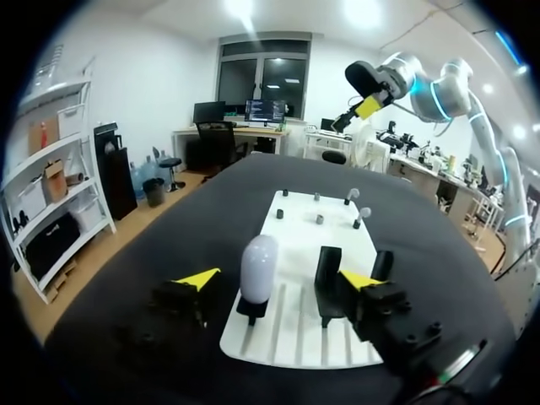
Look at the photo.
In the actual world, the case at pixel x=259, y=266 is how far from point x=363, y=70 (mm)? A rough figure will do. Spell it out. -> three hundred seventy-four millimetres
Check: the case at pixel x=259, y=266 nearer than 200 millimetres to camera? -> yes
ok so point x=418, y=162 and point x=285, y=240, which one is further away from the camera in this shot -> point x=418, y=162
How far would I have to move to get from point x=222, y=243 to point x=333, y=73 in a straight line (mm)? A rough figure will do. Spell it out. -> two thousand nine hundred nineteen millimetres
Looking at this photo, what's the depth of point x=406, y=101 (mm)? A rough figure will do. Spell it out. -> one thousand seven hundred eighty-nine millimetres
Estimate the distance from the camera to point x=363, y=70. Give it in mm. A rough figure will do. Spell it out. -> two hundred thirty-nine millimetres
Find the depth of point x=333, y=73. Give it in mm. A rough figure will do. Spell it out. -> two thousand fifty-six millimetres
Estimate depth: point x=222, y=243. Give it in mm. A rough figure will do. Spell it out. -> two hundred eleven millimetres
